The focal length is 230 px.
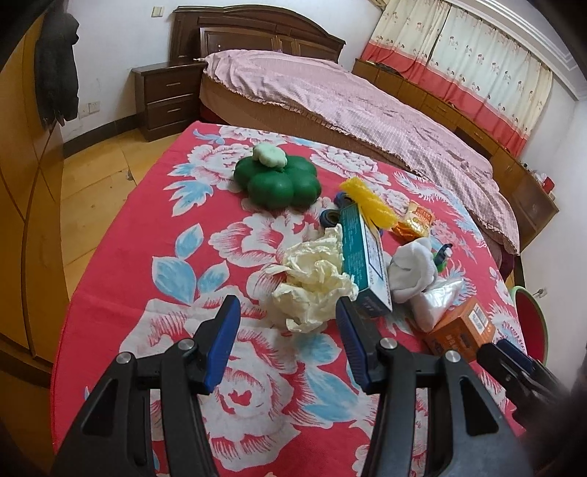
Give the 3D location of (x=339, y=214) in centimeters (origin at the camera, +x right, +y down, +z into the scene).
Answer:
(4.5, -2.6, 20.6)

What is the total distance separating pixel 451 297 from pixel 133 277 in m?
0.278

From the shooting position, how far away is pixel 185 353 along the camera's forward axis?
6.9 cm

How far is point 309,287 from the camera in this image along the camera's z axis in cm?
14.2

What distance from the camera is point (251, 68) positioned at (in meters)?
1.017

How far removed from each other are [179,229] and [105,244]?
7.5cm

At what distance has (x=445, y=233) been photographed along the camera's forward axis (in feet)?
0.939

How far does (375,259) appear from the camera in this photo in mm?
167

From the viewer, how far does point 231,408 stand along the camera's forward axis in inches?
4.26

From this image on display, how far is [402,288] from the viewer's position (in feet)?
0.548

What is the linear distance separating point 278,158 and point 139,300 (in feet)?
0.595

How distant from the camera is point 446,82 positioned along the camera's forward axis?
1.898 m

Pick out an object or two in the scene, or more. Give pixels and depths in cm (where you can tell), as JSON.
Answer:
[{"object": "white sock", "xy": [411, 272], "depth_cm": 16.2}, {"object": "clear plastic wrapper", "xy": [437, 301]}, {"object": "red floral cloth", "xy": [147, 257], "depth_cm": 15.7}, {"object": "teal-and-white carton", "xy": [363, 257], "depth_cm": 15.4}, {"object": "crumpled paper", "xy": [312, 279], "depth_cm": 14.2}, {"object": "green flower-shaped container", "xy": [279, 180], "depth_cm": 21.2}]

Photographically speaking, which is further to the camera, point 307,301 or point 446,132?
point 446,132

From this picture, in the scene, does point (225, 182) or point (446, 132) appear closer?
point (225, 182)

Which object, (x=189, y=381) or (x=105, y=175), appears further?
(x=105, y=175)

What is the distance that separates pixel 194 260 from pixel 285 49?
7.374 feet

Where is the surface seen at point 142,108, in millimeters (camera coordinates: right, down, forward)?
(-958, -865, 1028)
